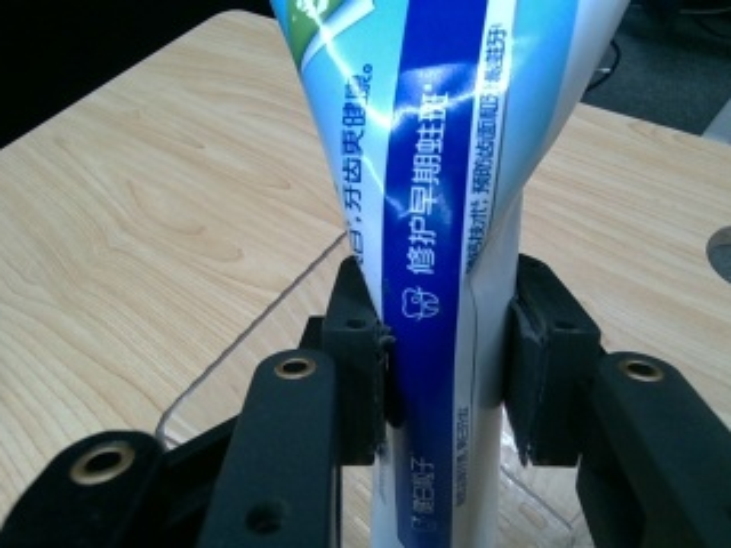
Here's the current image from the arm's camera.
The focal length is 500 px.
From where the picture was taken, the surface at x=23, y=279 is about 349 mm away.
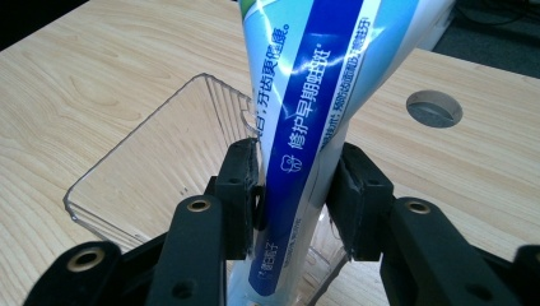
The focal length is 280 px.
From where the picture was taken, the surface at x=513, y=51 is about 1217 mm away.
